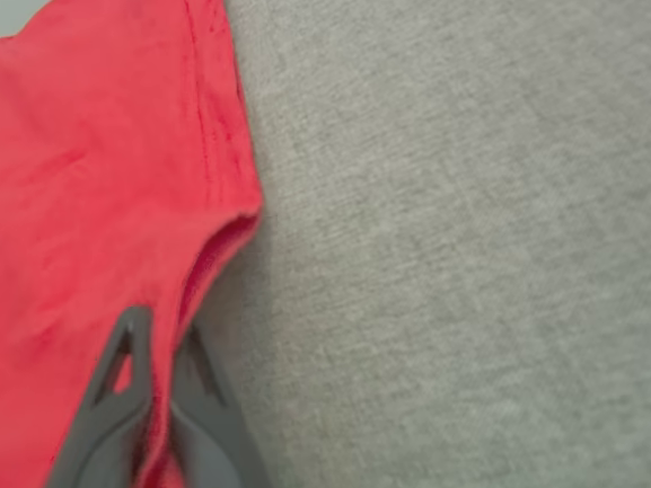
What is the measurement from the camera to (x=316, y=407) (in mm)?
122

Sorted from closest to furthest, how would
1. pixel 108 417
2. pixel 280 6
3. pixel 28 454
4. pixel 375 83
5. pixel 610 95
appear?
pixel 108 417 → pixel 28 454 → pixel 610 95 → pixel 375 83 → pixel 280 6

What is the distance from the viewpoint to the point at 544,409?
4.44 inches

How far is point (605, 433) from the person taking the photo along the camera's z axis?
108 mm

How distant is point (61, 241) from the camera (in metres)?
0.16

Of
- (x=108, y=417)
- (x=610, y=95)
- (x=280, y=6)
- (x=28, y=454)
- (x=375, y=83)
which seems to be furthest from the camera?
(x=280, y=6)

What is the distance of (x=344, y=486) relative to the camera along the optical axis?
112mm

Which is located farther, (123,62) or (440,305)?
(123,62)

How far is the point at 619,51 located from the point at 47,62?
214mm

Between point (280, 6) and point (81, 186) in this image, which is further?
point (280, 6)

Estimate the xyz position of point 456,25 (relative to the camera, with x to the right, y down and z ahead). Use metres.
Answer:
(0.034, -0.061, 0.174)

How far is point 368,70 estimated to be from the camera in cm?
17.4

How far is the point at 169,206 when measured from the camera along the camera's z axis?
15.5cm

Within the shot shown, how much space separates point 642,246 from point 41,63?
0.24m

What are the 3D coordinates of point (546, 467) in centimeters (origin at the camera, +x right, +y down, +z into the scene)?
(3.8, 4.0, 10.7)

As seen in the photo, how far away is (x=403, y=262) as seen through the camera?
0.14 metres

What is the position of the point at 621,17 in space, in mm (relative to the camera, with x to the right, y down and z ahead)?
(68, -54, 158)

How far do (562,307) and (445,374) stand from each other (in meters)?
0.03

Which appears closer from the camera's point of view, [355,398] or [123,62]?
[355,398]

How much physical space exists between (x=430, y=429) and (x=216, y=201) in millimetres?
78

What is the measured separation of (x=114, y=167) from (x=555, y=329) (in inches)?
5.28

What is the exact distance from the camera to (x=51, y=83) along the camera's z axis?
22.2cm

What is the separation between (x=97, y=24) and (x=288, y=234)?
166 mm
